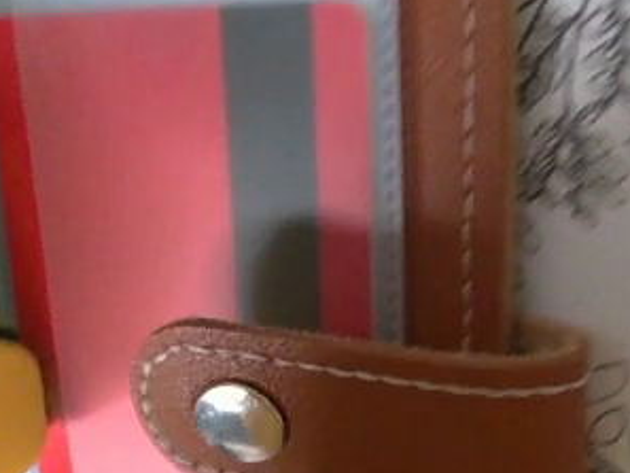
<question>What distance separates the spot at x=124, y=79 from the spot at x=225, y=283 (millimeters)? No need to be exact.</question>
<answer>around 26 millimeters</answer>
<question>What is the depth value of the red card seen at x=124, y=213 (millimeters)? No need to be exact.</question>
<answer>around 100 millimeters</answer>
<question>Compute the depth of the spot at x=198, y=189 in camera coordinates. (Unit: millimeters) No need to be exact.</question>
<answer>around 94 millimeters</answer>
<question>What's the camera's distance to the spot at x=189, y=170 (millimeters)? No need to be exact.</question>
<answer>around 94 millimeters</answer>
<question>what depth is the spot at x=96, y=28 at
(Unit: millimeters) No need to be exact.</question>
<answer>around 96 millimeters</answer>
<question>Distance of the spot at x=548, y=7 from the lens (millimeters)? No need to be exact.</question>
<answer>around 80 millimeters</answer>
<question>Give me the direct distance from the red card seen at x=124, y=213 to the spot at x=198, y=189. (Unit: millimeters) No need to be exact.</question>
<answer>around 12 millimeters</answer>
